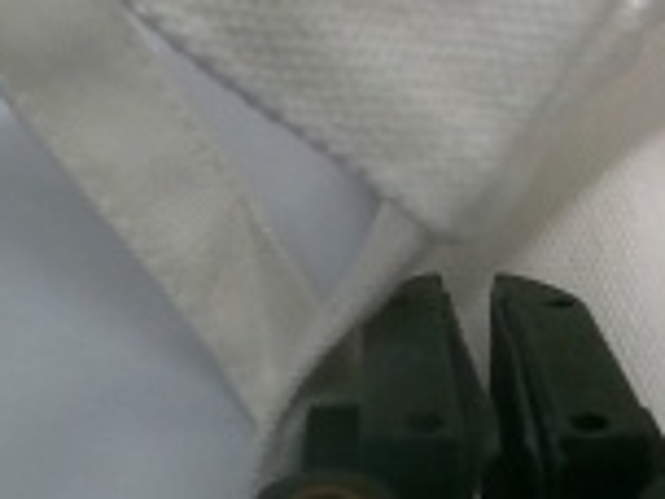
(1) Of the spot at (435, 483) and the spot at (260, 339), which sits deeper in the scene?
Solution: The spot at (260, 339) is farther.
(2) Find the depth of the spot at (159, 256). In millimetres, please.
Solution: 160 millimetres from the camera.
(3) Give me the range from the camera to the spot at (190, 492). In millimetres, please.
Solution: Maybe 165 millimetres.
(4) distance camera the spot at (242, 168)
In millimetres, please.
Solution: It's roughly 187 millimetres from the lens.
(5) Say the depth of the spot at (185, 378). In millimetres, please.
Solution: Somewhere near 172 millimetres.
